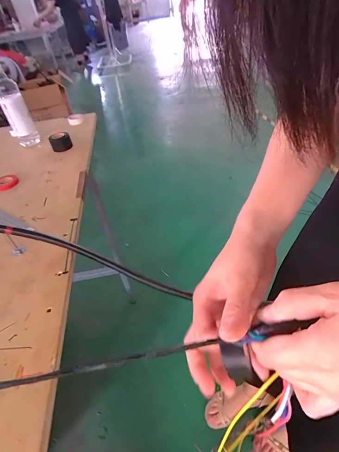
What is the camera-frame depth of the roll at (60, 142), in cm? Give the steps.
Edge pixels: (56, 132), (64, 151)
Actual span parallel to the image plane ≈ 6.4 cm
Span in the image = √((64 − 56)² + (151 − 132)²) = 21 px
Focal length ≈ 270 px
Depth = focal length × actual span ÷ span in the image = 270 × 6.4 ÷ 21 = 82.3 cm
